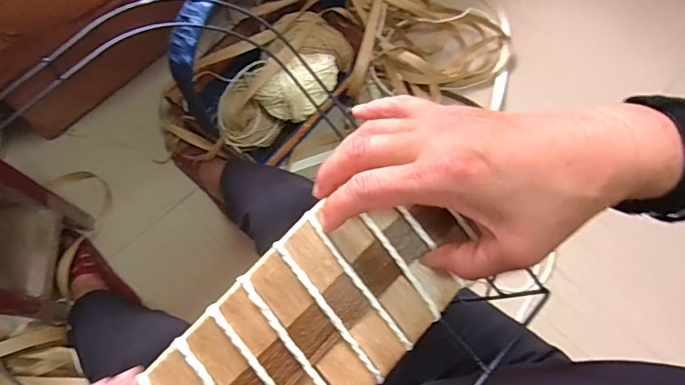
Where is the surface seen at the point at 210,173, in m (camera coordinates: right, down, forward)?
(-0.280, -0.039, 0.893)

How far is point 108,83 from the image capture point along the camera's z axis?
96.9 centimetres

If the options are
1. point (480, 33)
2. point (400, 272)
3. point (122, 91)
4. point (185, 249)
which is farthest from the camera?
point (480, 33)

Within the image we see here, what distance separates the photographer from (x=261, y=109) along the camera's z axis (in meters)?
0.90

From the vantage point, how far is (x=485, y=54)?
3.678ft

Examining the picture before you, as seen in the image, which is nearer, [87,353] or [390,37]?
[87,353]

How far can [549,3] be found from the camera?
1383 mm

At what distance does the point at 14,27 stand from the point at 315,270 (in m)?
0.60

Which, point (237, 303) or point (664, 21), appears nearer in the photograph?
point (237, 303)

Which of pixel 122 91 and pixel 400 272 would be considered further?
pixel 122 91

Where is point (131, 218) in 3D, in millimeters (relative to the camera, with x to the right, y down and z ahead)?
(-473, 59, 921)

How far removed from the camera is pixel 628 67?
1348 millimetres

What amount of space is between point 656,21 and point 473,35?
53.7cm

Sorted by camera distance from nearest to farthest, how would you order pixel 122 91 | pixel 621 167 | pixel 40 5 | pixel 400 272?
pixel 621 167 → pixel 400 272 → pixel 40 5 → pixel 122 91

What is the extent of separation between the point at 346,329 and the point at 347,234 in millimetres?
58

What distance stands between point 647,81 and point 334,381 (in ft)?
4.64

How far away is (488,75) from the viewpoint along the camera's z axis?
3.678 ft

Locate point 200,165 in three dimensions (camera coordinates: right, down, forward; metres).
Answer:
(-0.305, -0.058, 0.898)

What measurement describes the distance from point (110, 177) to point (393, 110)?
2.831 feet

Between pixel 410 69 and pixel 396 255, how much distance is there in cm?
85.6

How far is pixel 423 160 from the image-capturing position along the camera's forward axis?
23.2 centimetres

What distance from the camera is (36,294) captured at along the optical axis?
68.8cm

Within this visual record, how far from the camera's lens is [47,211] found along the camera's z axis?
0.73 meters
